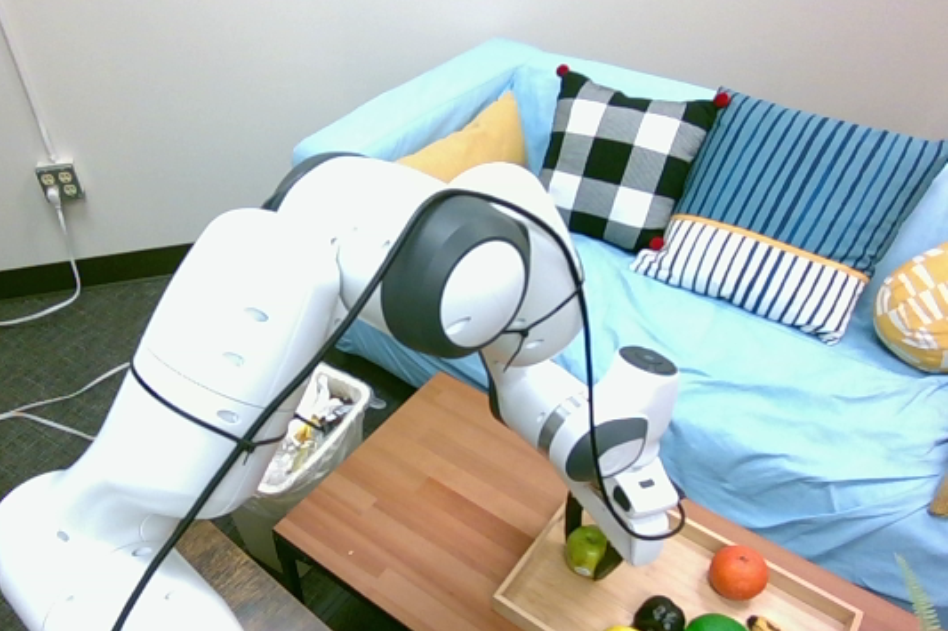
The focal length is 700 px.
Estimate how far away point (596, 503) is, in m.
0.92
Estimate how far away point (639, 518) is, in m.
0.83
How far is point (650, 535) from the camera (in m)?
0.83
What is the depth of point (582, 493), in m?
0.95
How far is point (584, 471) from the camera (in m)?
0.76
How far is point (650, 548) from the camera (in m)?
0.84
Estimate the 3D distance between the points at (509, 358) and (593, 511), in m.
0.39
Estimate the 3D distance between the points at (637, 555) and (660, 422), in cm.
16.8
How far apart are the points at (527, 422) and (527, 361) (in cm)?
19.3
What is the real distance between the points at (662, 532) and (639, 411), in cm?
16.8
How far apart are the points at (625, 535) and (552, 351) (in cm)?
36.9
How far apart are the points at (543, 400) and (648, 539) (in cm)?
22.0
